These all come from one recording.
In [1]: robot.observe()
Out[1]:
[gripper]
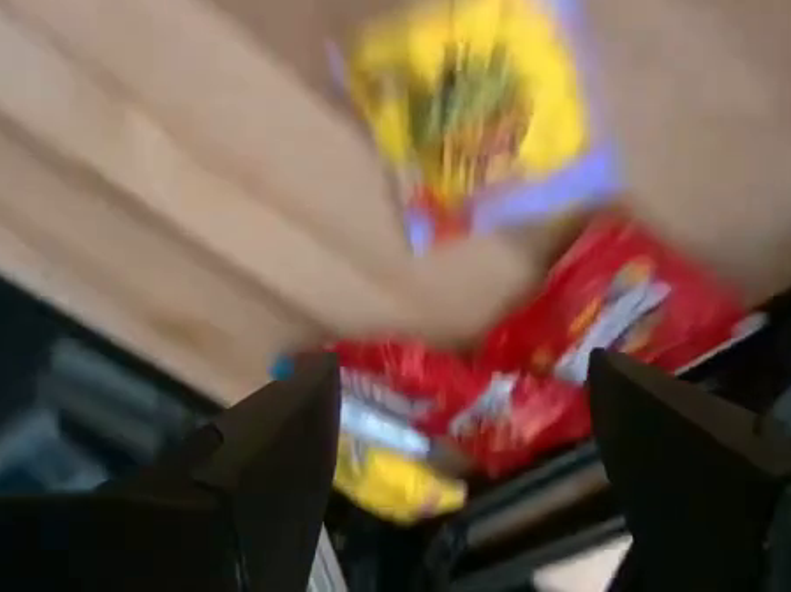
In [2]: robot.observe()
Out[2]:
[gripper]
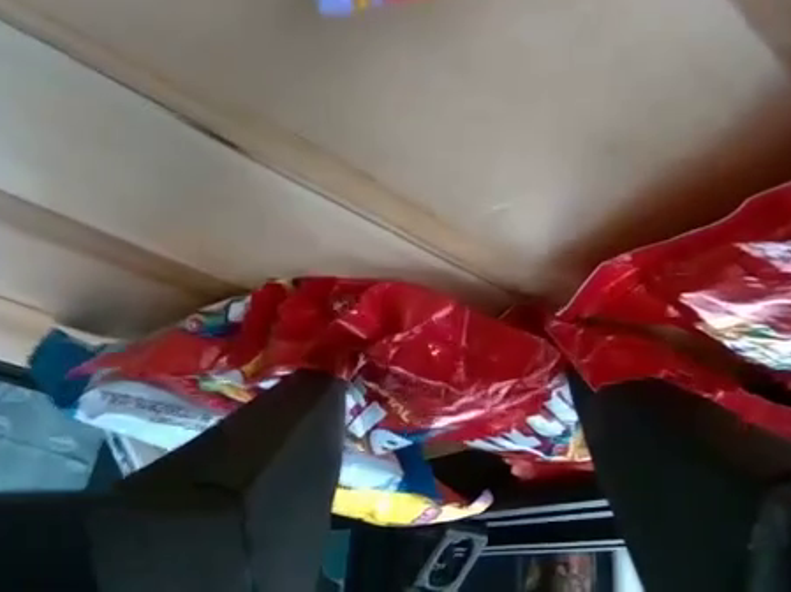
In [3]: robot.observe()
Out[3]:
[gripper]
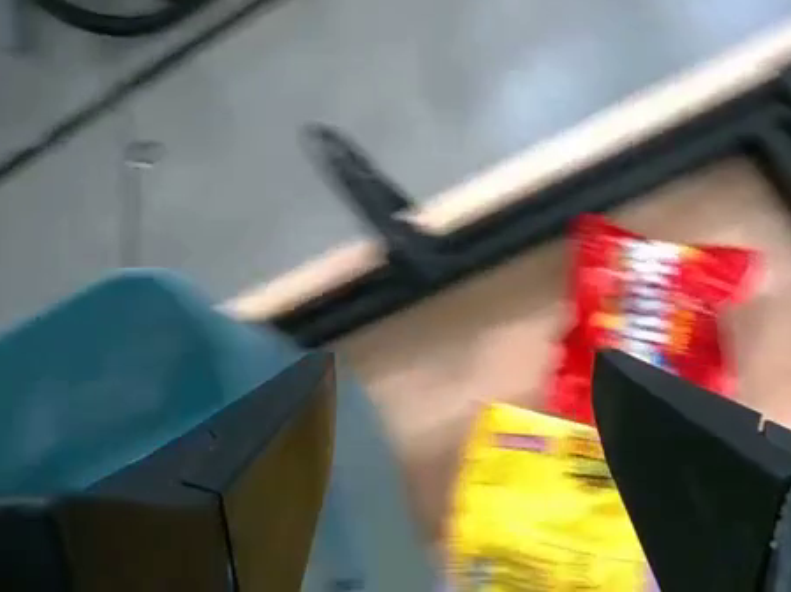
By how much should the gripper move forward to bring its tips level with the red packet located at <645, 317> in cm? roughly 10 centimeters
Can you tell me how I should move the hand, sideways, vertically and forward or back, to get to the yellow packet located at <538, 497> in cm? right by 3 centimeters / down by 8 centimeters / forward by 6 centimeters
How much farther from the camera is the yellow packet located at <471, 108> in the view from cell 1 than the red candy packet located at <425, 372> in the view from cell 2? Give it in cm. 8 centimeters
